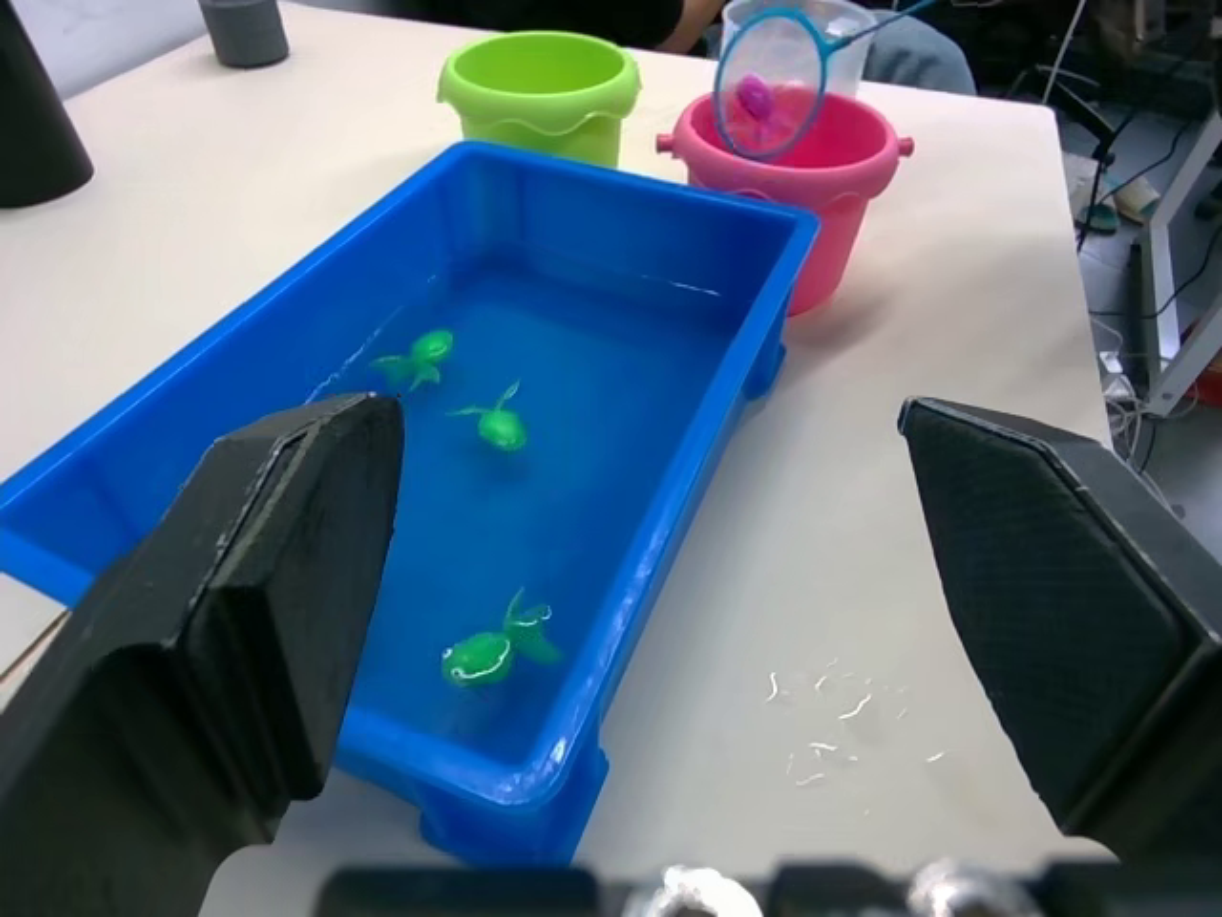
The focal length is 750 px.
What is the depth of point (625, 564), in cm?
20.0
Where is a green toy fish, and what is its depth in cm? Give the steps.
Pixel: (482, 660)
Opposite edges: (464, 685), (550, 615)
Size in pixels = √((550 − 464)² + (685 − 615)²) = 111 px
Actual size ≈ 3.6 cm
Distance from the camera = focal length × actual size ÷ size in pixels = 750 × 3.6 ÷ 111 = 24.3 cm
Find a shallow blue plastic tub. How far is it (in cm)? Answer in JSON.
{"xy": [621, 295], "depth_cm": 38.9}
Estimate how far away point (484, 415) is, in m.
0.314
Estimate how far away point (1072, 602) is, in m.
0.065
